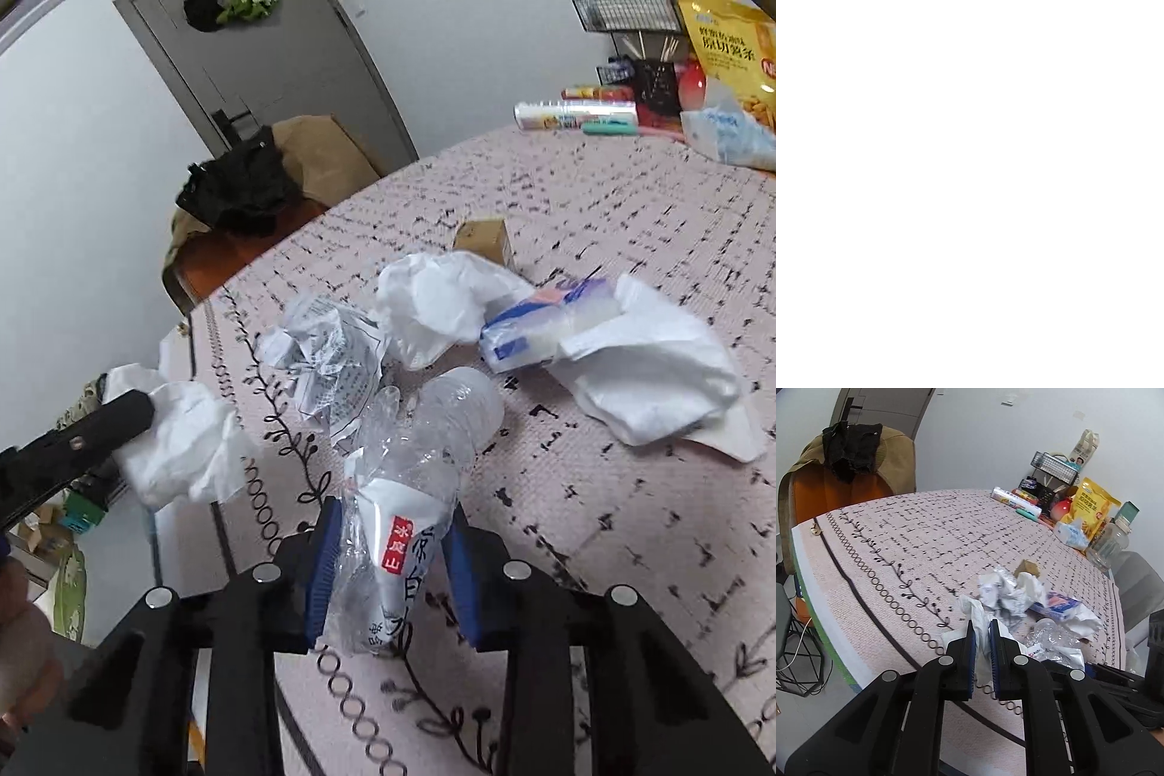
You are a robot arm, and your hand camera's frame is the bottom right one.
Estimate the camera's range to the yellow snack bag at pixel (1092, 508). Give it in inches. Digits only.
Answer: 24.9
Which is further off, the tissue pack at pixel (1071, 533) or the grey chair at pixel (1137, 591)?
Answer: grey chair
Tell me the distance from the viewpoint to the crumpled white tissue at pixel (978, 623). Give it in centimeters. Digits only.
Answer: 11.8
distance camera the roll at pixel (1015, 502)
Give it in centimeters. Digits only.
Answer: 62.3
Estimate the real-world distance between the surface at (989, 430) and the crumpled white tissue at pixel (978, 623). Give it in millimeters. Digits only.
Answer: 1391
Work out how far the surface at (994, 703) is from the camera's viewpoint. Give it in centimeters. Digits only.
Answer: 16.0
